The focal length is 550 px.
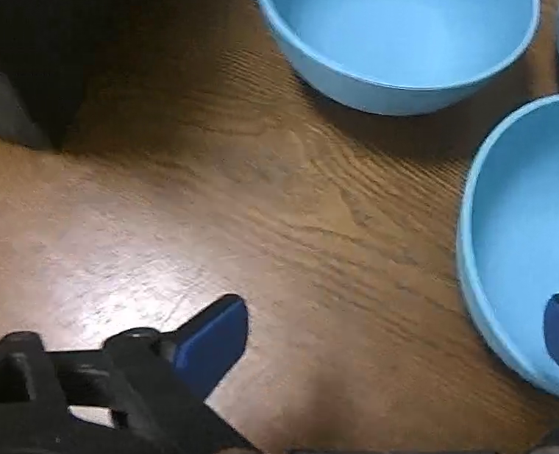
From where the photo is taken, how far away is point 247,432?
0.840ft

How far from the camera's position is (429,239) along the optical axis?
0.940 feet

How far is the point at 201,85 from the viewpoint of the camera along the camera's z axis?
0.318 m

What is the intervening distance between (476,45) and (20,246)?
28.7cm

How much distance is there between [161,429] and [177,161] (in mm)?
241

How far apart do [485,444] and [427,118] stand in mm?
187

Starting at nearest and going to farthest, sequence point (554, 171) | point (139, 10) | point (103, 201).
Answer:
point (554, 171), point (103, 201), point (139, 10)

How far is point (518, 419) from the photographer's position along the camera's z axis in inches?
9.97

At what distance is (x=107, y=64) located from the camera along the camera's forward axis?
325mm

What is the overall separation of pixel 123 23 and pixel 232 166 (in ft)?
0.427

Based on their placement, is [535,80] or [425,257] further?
[535,80]

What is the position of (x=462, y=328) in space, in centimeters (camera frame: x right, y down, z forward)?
(9.2, 5.4, 27.0)

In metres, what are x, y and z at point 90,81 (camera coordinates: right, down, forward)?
(-0.121, -0.086, 0.321)

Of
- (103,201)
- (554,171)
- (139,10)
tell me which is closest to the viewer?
(554,171)

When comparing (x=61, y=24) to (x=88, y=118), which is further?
(x=88, y=118)

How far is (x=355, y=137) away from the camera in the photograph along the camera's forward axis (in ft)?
1.005

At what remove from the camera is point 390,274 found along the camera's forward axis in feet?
0.920

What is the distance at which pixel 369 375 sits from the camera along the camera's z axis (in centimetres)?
26.4

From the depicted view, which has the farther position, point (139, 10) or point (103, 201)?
point (139, 10)

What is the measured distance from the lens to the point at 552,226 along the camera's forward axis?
27.3 cm

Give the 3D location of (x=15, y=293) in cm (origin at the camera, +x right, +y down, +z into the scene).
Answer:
(-14.7, 3.9, 27.8)

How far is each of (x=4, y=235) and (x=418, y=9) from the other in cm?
28.6

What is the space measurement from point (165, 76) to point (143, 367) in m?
0.261
